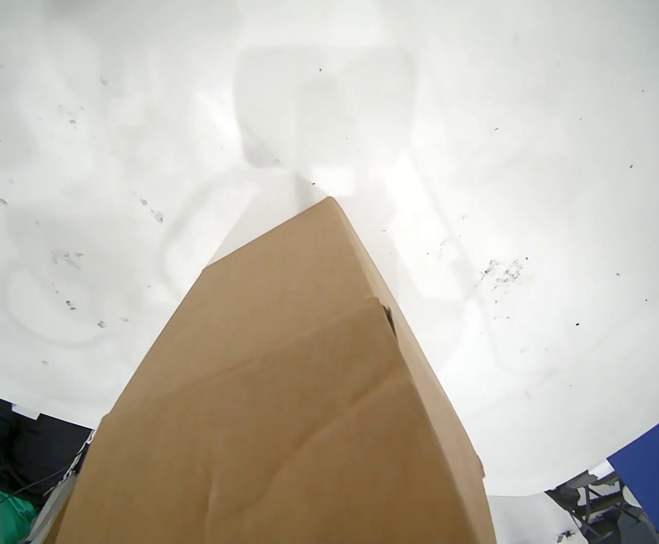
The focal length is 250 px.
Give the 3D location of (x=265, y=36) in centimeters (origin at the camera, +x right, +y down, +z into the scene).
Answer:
(-1.8, -8.7, 8.7)

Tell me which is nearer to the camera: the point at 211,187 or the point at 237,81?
the point at 237,81

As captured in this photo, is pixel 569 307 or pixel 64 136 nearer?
pixel 64 136

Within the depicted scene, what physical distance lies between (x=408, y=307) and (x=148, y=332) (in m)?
0.164

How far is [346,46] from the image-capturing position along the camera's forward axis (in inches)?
3.49

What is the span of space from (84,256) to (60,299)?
0.135 feet

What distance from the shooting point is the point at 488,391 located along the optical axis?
19.4cm

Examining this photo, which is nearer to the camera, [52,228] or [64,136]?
[64,136]

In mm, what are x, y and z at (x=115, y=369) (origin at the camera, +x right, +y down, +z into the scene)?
(-144, 73, 177)

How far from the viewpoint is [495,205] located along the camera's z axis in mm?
119

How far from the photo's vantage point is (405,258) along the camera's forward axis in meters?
0.134

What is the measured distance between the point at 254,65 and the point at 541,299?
20.4cm

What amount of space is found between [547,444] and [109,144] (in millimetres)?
451

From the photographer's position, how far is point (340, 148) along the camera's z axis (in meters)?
0.107

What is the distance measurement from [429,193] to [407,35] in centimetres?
6.4

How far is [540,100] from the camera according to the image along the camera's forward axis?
0.096 meters

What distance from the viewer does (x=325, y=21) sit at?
0.278 ft

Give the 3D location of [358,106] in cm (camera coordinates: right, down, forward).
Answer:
(1.8, -6.7, 9.9)

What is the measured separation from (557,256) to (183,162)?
0.679 feet

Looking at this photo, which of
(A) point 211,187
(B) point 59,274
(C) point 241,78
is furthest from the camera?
(B) point 59,274

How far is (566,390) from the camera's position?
7.82 inches

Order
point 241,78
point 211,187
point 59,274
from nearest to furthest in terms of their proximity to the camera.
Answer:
point 241,78
point 211,187
point 59,274

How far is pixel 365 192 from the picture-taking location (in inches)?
4.59
